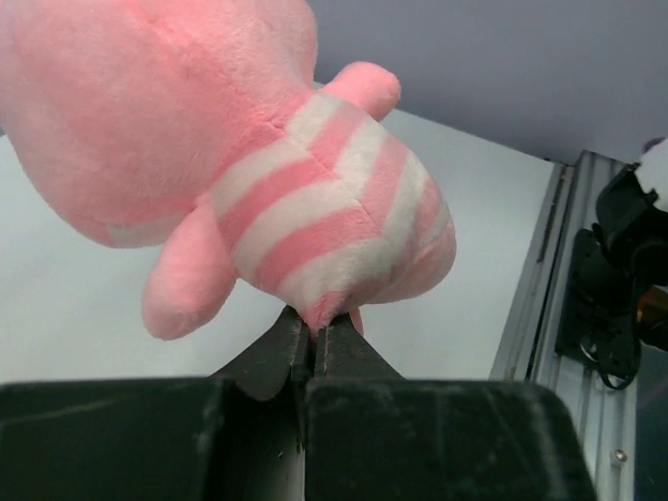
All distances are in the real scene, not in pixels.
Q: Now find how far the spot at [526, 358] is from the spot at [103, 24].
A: 43.0 centimetres.
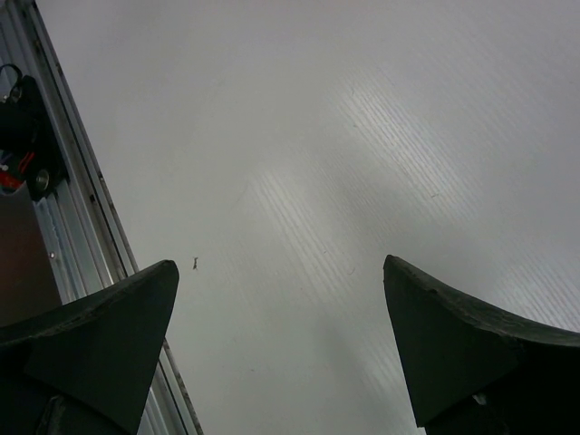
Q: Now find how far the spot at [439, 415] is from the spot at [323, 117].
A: 25.9 centimetres.
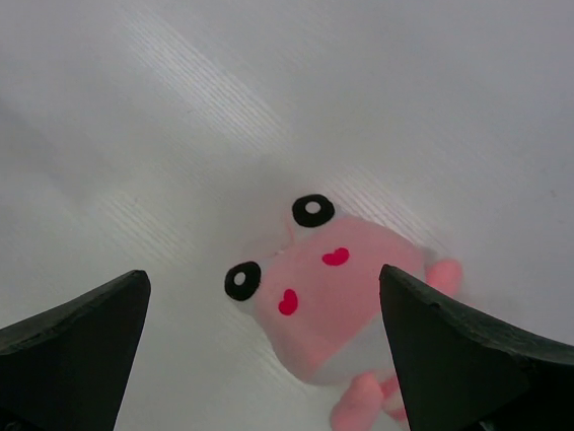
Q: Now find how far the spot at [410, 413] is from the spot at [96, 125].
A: 30.8 centimetres.
